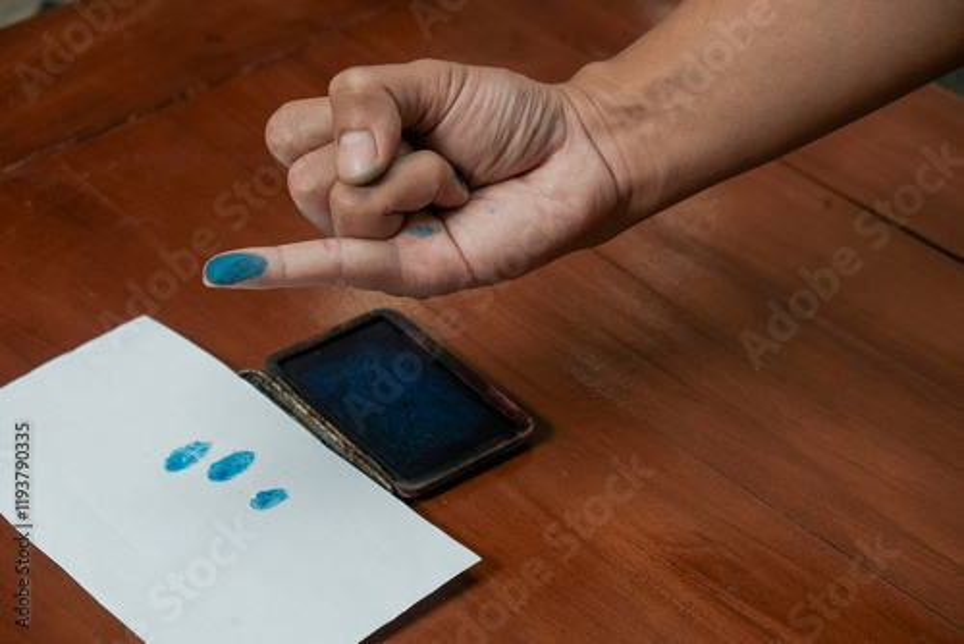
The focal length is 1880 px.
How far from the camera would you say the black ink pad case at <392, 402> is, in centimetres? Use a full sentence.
Looking through the camera, the black ink pad case at <392, 402> is about 74.7 centimetres away.
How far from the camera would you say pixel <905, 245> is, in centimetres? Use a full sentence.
Looking through the camera, pixel <905, 245> is about 85.7 centimetres away.
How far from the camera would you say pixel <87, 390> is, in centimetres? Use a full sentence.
Looking through the camera, pixel <87, 390> is about 74.7 centimetres away.
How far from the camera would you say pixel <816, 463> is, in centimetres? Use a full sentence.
Looking through the camera, pixel <816, 463> is about 75.2 centimetres away.
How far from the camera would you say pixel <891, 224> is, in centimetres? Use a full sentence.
Looking through the camera, pixel <891, 224> is about 87.0 centimetres away.
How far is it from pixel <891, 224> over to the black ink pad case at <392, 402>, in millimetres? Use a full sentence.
Pixel <891, 224> and the black ink pad case at <392, 402> sit about 268 millimetres from each other.
